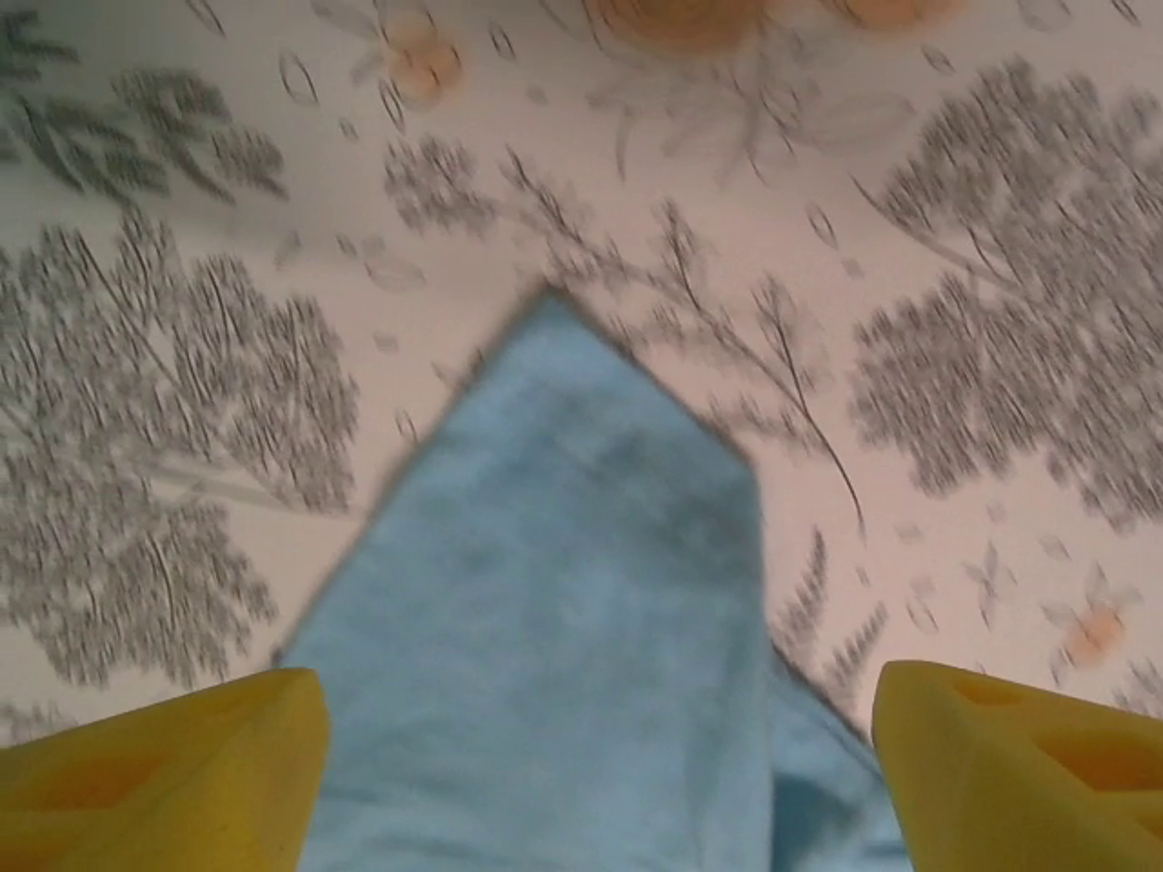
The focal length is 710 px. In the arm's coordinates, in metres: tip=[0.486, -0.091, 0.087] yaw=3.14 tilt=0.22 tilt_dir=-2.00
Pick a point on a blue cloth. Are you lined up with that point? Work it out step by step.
Blue cloth: pixel (558, 689)
Going straight down, the gripper lands at: (569, 515)
Offset right in the picture ≈ -0.004 m
Offset up in the picture ≈ -0.046 m
Picture right, in the arm's axes = (cos(yaw), sin(yaw)) = (cos(3.14), sin(3.14)) = (-1.000, 0.002)
Picture up, in the arm's axes = (-sin(yaw), cos(yaw)) = (-0.002, -1.000)
Move = offset right × picture right + offset up × picture up = -0.004 × (-1.000, 0.002) + (-0.046) × (-0.002, -1.000) = (0.004, 0.046) m
New position = tip + move = (0.486, -0.091) + (0.004, 0.046) = (0.490, -0.045) m
Distance to move = √(0.004² + 0.046²) = 0.046 m
Lined up (within 0.02 m)? 0.046 ≥ 0.02, so no
